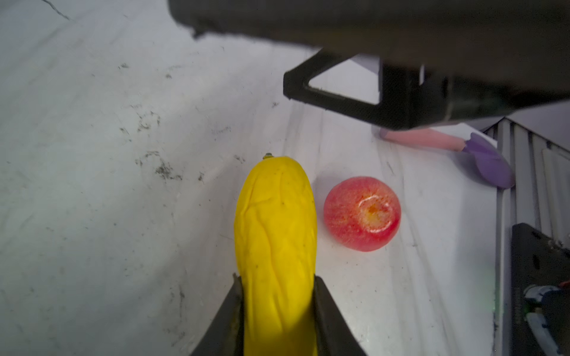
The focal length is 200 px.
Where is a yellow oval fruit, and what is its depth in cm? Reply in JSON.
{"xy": [276, 214], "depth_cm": 8.7}
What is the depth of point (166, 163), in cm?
20.4
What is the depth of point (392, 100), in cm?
11.8
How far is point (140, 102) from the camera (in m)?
0.237
